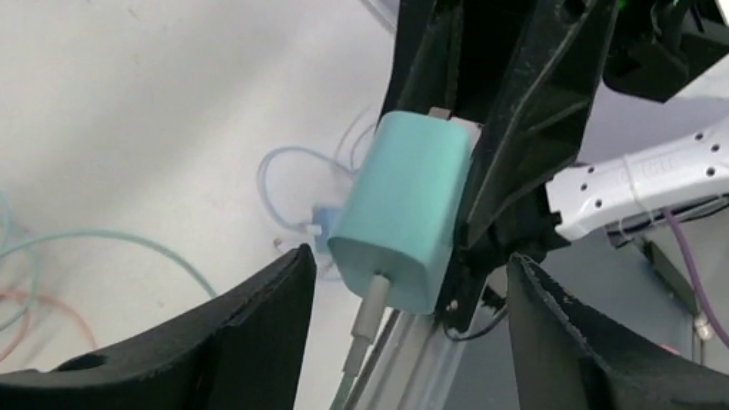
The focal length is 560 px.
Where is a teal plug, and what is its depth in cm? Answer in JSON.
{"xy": [403, 209], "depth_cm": 14.3}
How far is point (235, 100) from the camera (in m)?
0.546
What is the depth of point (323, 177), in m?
0.583
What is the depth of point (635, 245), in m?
0.970
